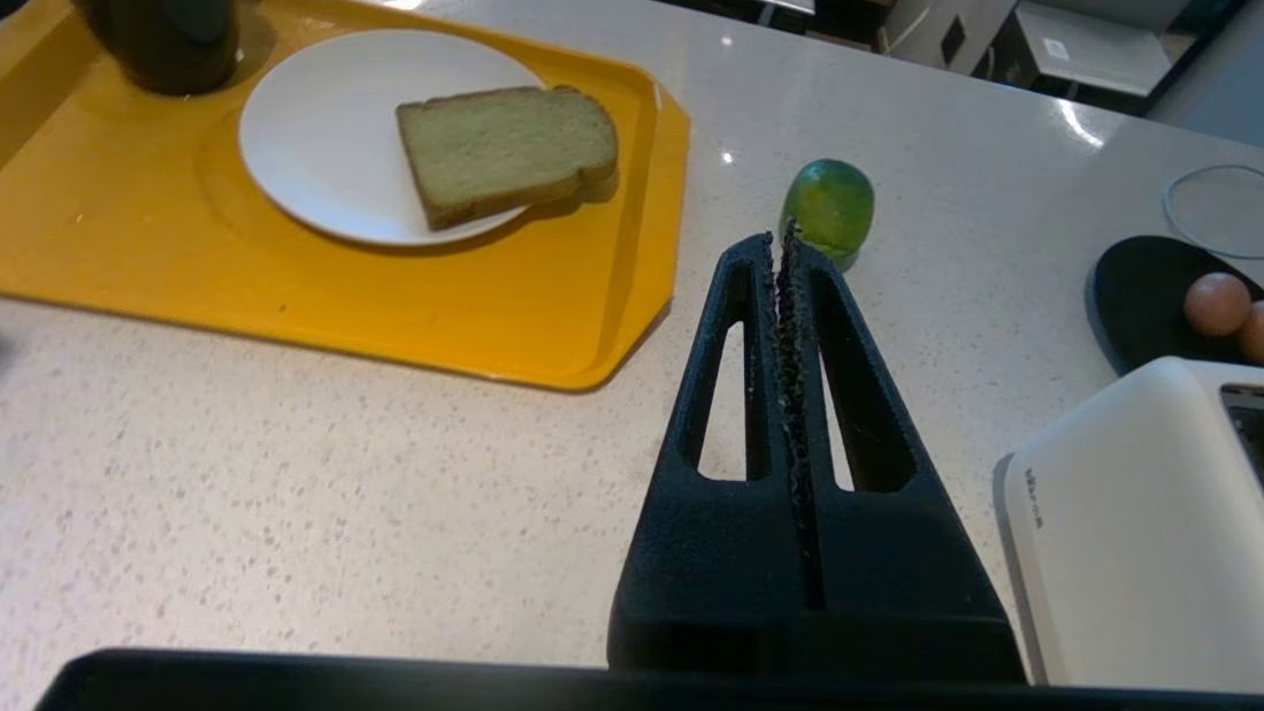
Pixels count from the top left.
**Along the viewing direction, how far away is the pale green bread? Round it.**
48 centimeters

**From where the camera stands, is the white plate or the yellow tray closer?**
the yellow tray

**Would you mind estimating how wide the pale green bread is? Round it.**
13 centimeters

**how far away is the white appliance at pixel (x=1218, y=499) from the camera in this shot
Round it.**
31 centimeters

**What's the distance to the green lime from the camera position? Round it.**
50 centimeters

